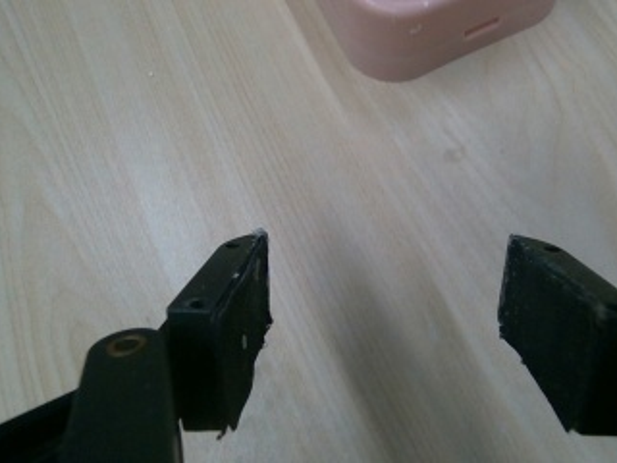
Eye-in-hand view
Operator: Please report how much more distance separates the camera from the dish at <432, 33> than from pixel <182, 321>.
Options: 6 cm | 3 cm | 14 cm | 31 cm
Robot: 6 cm
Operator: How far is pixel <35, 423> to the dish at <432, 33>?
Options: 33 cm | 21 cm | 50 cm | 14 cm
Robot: 14 cm
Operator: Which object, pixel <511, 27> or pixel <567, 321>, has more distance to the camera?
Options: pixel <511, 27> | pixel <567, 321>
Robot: pixel <511, 27>
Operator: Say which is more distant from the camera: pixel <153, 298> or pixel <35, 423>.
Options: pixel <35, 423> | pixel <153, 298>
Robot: pixel <153, 298>
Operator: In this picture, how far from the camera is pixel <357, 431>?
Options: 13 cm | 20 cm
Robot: 13 cm
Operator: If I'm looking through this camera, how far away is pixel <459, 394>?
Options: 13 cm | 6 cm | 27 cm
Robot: 13 cm
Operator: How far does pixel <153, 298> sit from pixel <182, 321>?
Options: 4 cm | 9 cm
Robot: 9 cm
